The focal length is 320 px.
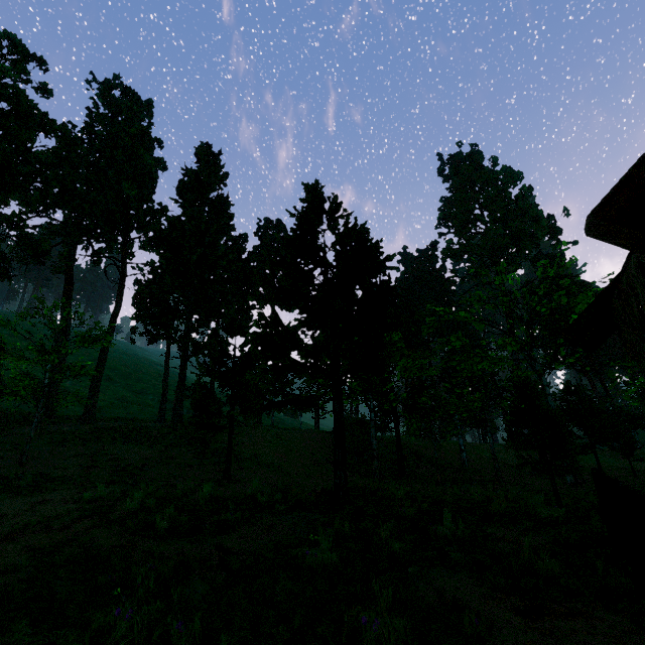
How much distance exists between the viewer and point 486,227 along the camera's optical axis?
2058 inches

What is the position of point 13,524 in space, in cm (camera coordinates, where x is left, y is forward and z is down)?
(749, 782, 490)

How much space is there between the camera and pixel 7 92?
22625 millimetres

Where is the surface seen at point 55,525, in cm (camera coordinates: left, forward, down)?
(588, 711, 448)

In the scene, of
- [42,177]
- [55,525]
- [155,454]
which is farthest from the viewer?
[42,177]

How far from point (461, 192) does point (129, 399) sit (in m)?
62.1

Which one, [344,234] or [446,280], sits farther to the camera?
[446,280]

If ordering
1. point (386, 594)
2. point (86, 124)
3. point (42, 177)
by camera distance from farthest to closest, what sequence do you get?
point (86, 124) > point (42, 177) > point (386, 594)

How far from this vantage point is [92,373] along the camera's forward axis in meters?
16.8

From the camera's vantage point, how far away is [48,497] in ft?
35.7

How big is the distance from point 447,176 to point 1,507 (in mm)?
71582

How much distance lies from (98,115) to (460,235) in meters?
56.4

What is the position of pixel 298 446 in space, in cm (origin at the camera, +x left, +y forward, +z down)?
(189, 2573, 993)

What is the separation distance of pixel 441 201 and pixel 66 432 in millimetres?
62661

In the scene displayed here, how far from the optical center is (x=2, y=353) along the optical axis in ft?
70.7

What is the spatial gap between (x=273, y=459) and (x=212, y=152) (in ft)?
119

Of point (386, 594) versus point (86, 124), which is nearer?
point (386, 594)

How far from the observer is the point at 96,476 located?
1477 centimetres

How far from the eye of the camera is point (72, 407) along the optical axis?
35.2m

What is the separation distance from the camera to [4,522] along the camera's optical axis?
8078 millimetres

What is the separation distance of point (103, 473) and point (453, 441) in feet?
123

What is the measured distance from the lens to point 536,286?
5156 centimetres

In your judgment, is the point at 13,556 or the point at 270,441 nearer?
the point at 13,556
